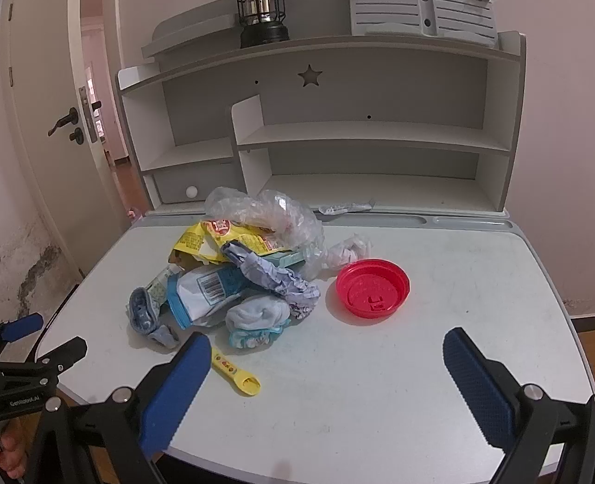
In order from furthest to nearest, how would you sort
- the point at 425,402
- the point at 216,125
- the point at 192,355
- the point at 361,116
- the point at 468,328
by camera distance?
the point at 216,125, the point at 361,116, the point at 468,328, the point at 425,402, the point at 192,355

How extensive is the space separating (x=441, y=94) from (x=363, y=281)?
439mm

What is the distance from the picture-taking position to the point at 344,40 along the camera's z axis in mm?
345

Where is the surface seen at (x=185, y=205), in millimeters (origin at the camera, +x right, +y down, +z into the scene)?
(-256, -84, 610)

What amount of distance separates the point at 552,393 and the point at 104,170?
1063 millimetres

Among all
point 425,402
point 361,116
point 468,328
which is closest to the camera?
point 425,402

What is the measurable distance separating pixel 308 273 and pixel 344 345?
0.11 meters

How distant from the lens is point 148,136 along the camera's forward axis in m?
0.58

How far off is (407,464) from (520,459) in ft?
0.64

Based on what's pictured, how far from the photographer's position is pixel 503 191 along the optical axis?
42.0 cm

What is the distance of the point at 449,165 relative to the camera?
55.8 cm

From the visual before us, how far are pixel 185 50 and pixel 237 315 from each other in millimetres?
623

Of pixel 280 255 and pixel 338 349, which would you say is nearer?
pixel 338 349

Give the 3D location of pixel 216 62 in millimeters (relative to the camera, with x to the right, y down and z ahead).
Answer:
(-157, -328, 434)

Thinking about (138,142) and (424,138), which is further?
(138,142)

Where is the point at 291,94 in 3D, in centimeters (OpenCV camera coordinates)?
(-2.0, -32.0, 56.1)

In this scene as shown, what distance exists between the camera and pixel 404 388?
0.23 m

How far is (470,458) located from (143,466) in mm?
250

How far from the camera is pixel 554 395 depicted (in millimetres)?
162

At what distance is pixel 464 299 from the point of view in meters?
0.30

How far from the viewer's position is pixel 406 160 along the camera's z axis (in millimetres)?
580

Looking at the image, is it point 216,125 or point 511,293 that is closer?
point 511,293

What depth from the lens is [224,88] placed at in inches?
22.84
